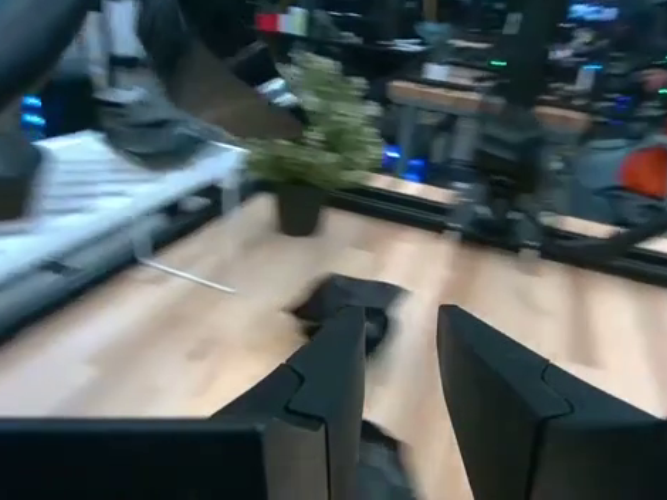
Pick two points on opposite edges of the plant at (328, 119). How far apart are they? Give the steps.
Actual size ≈ 13.4 cm
Edges: (300, 182), (347, 78)
Size in pixels = √((347 - 300)² + (182 - 78)²) = 114 px
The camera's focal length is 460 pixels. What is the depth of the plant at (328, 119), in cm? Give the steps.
Distance from the camera = focal length × actual size / size in pixels = 460 × 13.4 / 114 = 54.1 cm
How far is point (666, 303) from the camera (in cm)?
55.9
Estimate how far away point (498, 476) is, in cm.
7.2
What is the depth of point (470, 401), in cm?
8.4
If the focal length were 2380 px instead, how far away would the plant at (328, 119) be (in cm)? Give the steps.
Distance from the camera = focal length × actual size / size in pixels = 2380 × 13.4 / 114 = 279.8 cm
